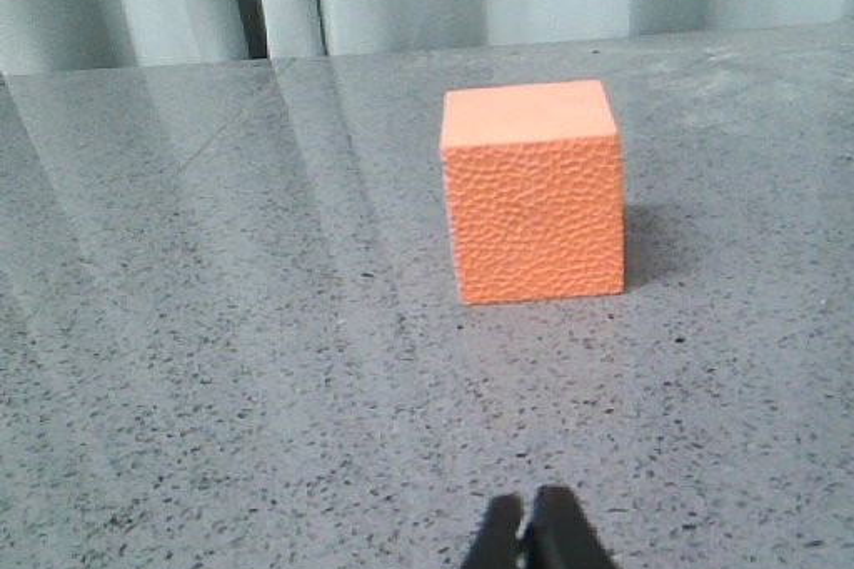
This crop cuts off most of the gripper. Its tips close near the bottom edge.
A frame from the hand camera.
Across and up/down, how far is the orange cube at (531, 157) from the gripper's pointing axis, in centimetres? Move the gripper 0.3 cm to the left and 2.9 cm up.
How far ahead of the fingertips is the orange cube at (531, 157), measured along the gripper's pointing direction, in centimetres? Close to 17.1 cm.
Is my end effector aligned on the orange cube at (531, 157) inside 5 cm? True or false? True.
